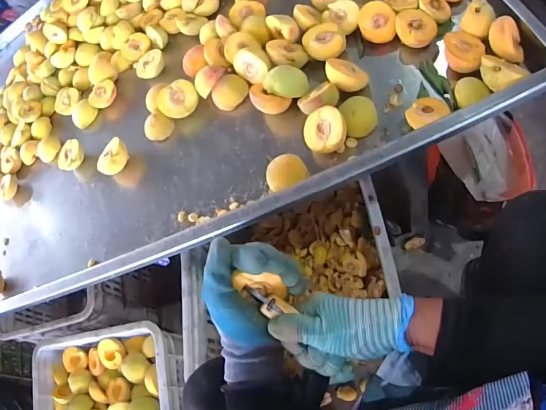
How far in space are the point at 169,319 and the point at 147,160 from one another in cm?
50.0

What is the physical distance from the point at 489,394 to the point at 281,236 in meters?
0.597

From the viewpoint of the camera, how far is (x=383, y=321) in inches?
14.22

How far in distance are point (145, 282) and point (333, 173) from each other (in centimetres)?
66.5

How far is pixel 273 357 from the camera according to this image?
40.3cm

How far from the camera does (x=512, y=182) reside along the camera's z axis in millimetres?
672

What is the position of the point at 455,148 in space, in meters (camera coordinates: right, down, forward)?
(0.360, -0.104, 0.740)

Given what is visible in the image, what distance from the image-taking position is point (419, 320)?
0.344 meters

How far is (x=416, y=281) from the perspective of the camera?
2.682 ft

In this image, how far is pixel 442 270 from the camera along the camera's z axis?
2.684 feet

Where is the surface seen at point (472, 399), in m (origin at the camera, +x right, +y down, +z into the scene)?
(0.179, 0.163, 0.295)

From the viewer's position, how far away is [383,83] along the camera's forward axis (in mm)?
568

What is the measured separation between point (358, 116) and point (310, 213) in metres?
0.327

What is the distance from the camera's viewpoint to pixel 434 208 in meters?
0.747

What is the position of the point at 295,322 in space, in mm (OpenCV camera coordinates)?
(23, 108, 372)

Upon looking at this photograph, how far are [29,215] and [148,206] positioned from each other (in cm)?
31.4

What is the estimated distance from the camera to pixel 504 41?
445 mm

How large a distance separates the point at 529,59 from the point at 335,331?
453 millimetres
